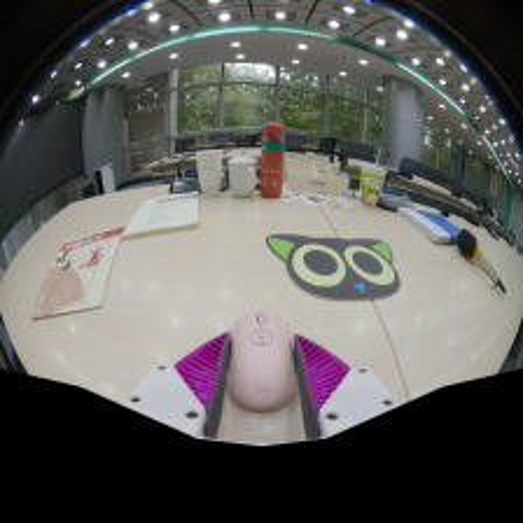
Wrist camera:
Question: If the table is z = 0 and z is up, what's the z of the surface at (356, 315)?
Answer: 0.000 meters.

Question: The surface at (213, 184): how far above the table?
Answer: 0.041 meters.

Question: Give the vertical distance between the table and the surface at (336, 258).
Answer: 0.000 meters.

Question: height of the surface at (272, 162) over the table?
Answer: 0.107 meters.

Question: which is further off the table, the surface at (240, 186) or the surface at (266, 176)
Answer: The surface at (266, 176).

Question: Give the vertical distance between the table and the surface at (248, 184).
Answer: 0.041 meters.

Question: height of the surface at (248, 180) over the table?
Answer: 0.054 meters.

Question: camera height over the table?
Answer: 0.185 meters.

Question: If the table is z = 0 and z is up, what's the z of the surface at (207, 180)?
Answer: 0.055 meters.

